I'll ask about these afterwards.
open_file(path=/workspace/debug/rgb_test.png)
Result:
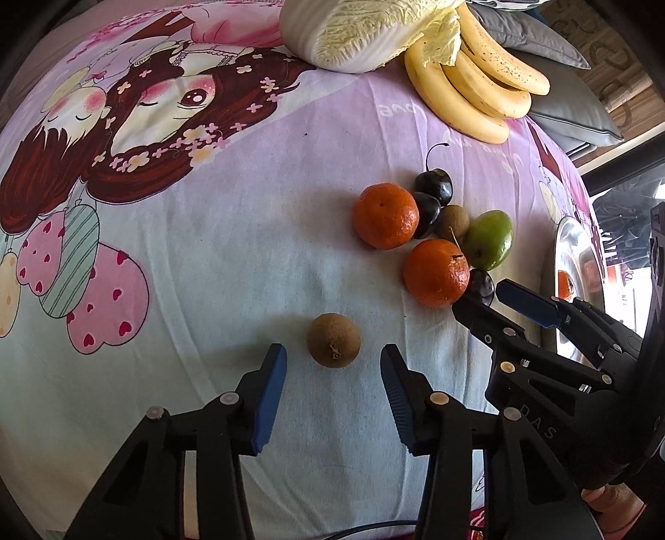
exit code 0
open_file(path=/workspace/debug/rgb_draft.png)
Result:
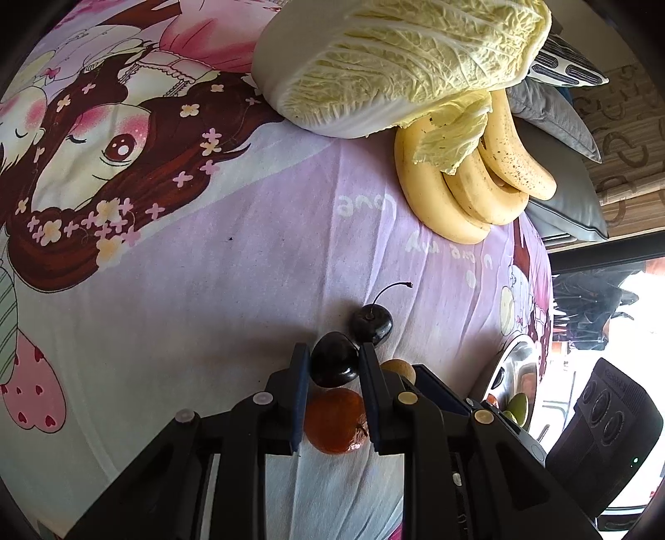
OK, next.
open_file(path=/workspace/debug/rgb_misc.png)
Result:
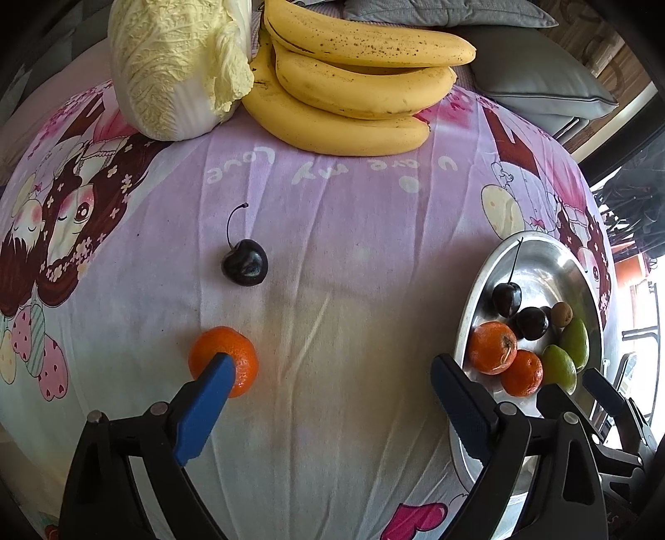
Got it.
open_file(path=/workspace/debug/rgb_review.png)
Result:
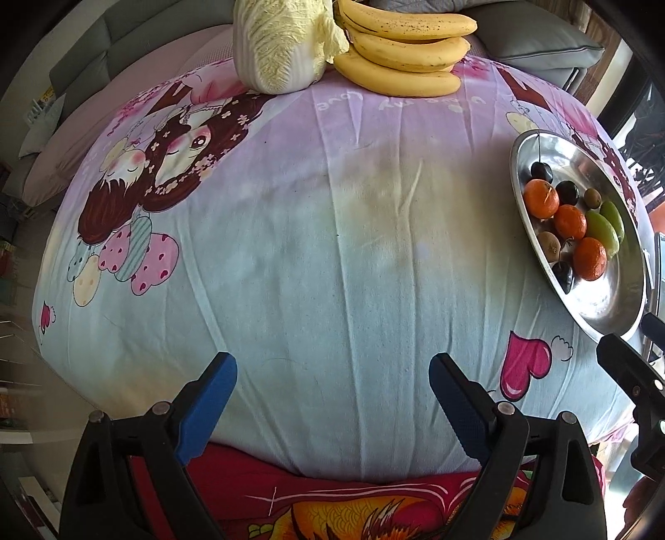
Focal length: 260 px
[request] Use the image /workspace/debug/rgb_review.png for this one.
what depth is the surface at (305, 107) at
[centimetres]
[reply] 23.1 cm.
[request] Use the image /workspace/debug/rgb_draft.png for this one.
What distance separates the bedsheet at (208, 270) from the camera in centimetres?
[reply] 11.9 cm.
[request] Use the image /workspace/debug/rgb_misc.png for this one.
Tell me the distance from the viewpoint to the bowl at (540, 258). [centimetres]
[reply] 17.5 cm.
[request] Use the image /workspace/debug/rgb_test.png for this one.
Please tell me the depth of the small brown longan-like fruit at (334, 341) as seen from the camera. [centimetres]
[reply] 11.5 cm.
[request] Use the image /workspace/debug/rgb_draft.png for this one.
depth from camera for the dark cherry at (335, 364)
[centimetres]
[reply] 12.2 cm.
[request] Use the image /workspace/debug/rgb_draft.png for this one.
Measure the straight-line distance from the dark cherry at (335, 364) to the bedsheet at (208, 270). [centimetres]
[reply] 8.0 cm.
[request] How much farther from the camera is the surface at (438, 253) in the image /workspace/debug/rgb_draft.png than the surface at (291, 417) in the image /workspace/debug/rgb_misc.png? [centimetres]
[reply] 7.1 cm.
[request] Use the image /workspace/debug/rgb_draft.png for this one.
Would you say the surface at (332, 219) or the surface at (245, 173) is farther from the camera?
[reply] The surface at (332, 219).
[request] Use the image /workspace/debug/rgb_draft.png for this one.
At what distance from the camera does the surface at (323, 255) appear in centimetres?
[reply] 15.1 cm.
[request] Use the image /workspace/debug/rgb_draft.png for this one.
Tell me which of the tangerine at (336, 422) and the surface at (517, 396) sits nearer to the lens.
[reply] The tangerine at (336, 422).
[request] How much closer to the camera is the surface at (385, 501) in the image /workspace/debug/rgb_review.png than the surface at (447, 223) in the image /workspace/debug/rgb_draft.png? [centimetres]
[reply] 8.4 cm.
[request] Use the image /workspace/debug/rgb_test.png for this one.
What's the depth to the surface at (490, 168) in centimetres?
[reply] 20.0 cm.
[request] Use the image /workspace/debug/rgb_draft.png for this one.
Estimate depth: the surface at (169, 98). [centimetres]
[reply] 10.6 cm.
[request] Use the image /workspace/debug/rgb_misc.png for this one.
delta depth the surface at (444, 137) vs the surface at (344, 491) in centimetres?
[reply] 8.4 cm.
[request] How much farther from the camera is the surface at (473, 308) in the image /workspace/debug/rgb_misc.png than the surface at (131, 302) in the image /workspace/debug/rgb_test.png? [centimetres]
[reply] 3.3 cm.
